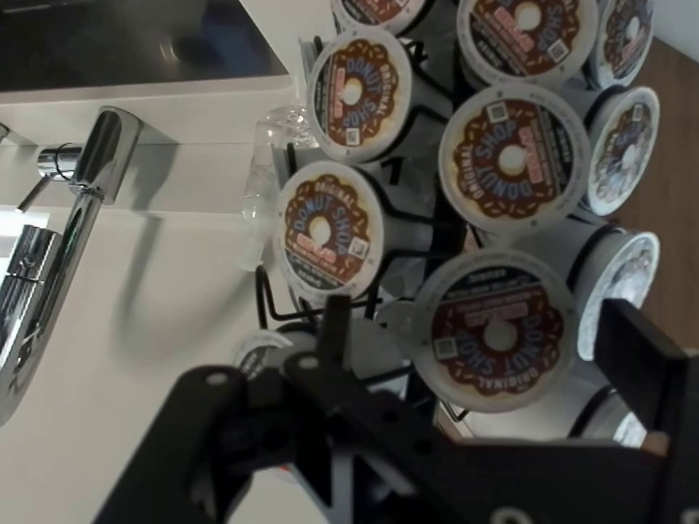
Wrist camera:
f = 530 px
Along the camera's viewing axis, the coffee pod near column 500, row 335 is 15.7 centimetres out.
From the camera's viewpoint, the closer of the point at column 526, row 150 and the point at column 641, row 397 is the point at column 641, row 397.
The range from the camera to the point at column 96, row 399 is 67.5 centimetres.
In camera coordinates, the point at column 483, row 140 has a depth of 17.6 centimetres.
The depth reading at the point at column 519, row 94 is 17.6 centimetres.
